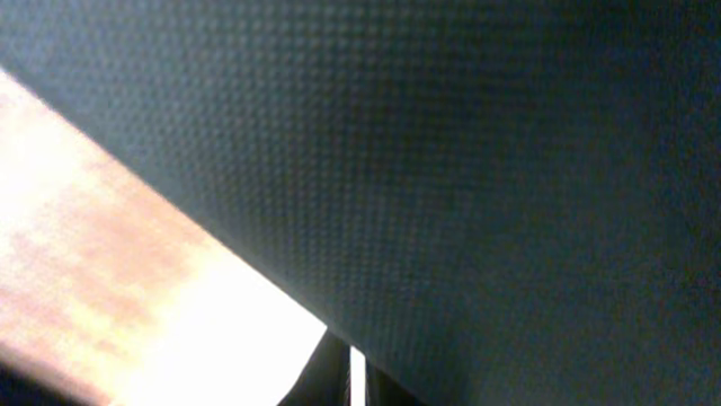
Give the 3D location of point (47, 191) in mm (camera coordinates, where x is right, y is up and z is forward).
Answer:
(-117, 4, 136)

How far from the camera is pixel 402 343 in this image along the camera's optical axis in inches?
2.53

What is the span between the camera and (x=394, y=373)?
0.204 feet

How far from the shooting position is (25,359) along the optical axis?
0.620ft

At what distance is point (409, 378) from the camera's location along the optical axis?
6.5 cm

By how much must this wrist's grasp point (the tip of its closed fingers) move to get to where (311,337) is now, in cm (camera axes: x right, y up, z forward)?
(-2.0, -2.7, 7.0)

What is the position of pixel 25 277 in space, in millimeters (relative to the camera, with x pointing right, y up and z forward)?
(-147, -34, 160)

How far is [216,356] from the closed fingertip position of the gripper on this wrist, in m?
0.114

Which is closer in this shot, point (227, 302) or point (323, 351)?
point (323, 351)

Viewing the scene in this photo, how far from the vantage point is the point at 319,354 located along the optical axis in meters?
0.071

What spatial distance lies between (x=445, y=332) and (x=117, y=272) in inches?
5.83

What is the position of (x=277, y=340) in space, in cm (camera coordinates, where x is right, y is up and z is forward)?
(-3.6, -6.3, 16.7)

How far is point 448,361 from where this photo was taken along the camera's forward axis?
0.066 meters

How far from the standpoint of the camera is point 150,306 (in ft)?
0.534

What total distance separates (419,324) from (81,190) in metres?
0.137

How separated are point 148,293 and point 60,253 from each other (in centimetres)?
3.8

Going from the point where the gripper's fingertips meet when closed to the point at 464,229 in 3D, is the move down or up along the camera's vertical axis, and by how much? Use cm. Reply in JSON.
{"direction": "up", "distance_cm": 3.0}

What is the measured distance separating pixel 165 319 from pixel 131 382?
0.059 metres

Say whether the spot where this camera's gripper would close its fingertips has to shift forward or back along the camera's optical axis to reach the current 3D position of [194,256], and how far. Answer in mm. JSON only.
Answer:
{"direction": "forward", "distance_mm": 52}

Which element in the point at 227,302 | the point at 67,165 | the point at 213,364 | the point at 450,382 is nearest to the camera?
the point at 450,382

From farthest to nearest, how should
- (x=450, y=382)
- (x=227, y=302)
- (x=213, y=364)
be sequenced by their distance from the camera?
(x=213, y=364)
(x=227, y=302)
(x=450, y=382)

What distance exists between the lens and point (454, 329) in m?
0.064

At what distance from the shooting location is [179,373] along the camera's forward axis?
18.5cm

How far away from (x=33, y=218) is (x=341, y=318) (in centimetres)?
14.9

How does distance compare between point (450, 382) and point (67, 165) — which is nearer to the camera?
point (450, 382)

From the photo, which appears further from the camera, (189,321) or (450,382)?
(189,321)
